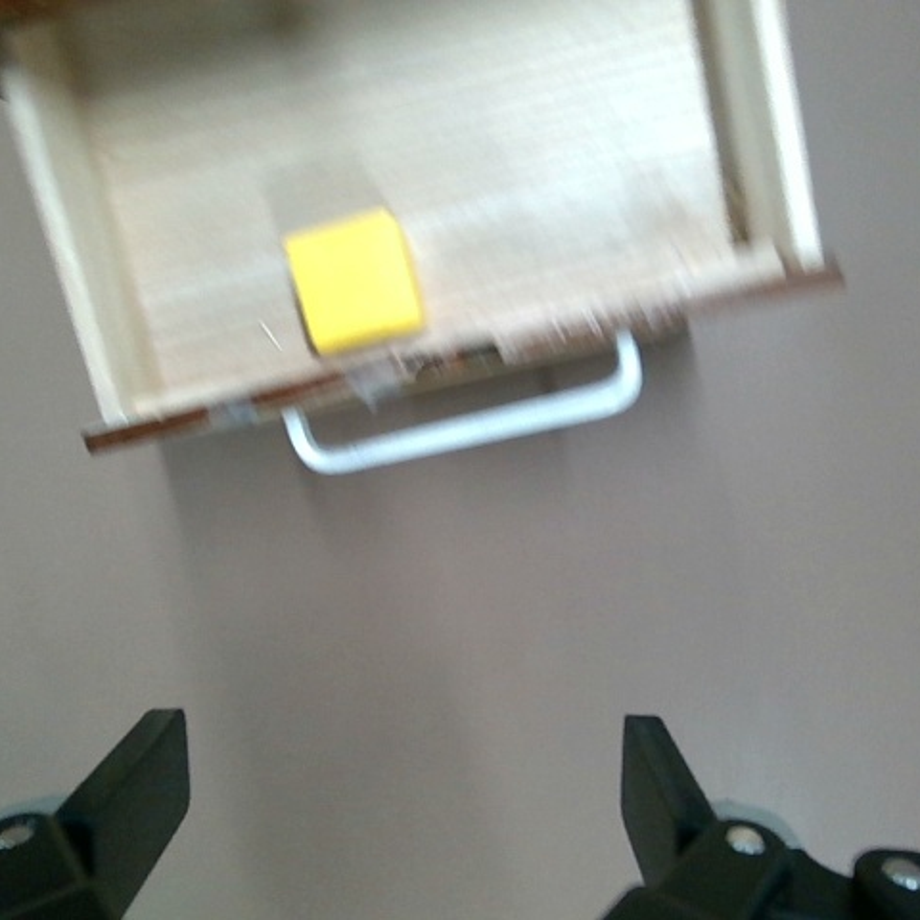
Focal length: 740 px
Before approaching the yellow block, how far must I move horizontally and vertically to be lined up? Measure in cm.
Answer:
left 3.5 centimetres, then up 12.5 centimetres
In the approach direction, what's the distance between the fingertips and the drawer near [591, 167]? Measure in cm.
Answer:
roughly 21.2 centimetres
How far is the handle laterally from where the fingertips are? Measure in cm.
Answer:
right 7.8 centimetres
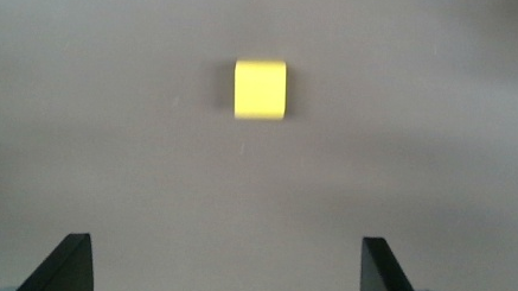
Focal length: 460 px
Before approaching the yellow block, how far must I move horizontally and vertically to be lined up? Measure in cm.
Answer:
right 1.2 centimetres, then up 2.8 centimetres
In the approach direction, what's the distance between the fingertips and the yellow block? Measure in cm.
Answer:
roughly 28.4 centimetres
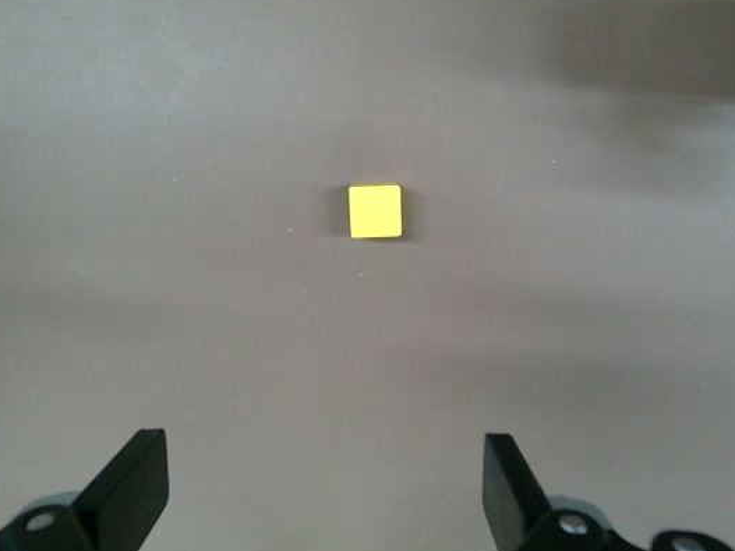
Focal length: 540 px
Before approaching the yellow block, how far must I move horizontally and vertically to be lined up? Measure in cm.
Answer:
right 2.5 centimetres, then up 6.1 centimetres
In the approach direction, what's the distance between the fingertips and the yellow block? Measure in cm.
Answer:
roughly 36.3 centimetres
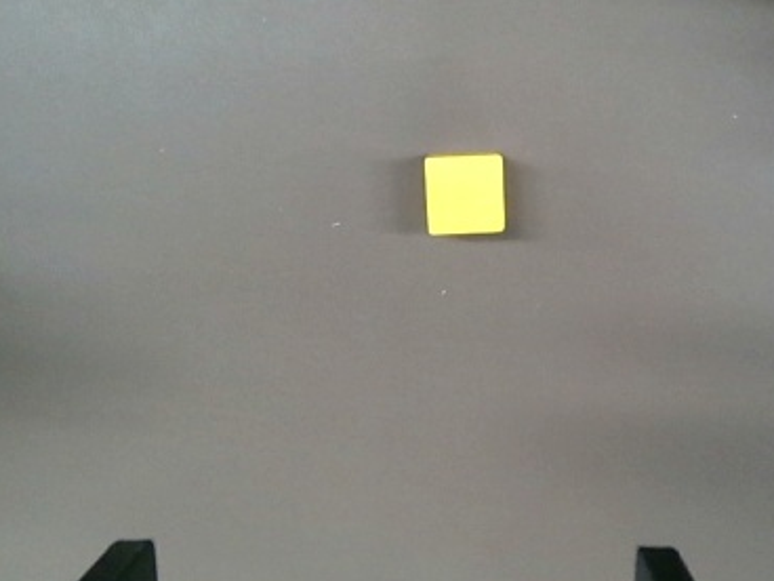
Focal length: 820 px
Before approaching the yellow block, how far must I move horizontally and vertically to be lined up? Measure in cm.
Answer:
right 1.8 centimetres, then up 7.3 centimetres
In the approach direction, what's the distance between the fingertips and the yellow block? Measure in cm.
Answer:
roughly 36.1 centimetres
